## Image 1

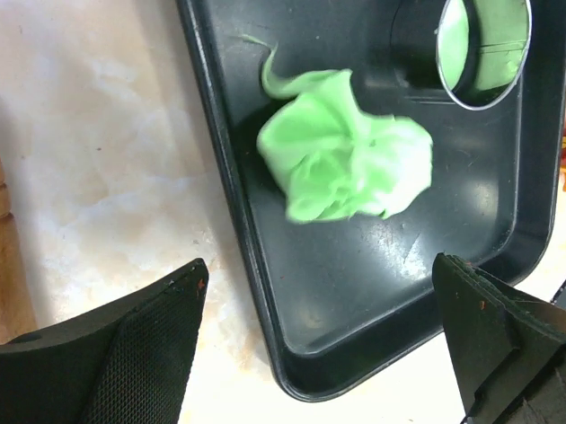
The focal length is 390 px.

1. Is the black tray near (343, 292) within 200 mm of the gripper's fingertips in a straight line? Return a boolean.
True
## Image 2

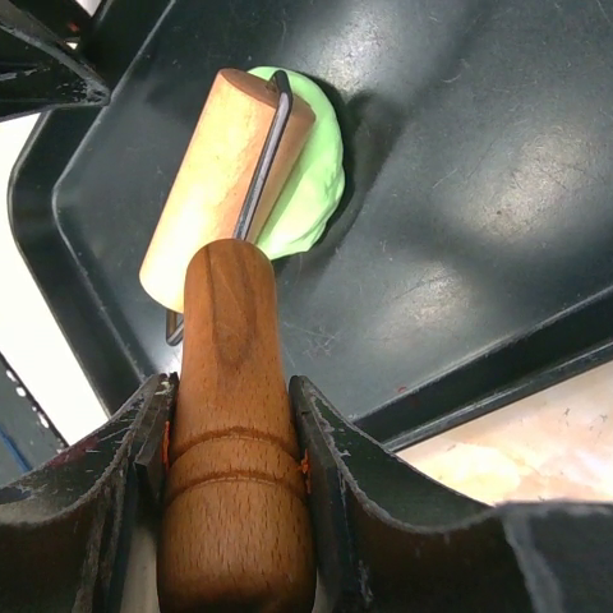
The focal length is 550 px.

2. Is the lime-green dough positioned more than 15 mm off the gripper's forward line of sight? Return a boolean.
True
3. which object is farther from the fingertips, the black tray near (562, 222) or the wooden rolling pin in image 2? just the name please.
The black tray.
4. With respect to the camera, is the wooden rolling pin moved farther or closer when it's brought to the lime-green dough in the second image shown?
Farther.
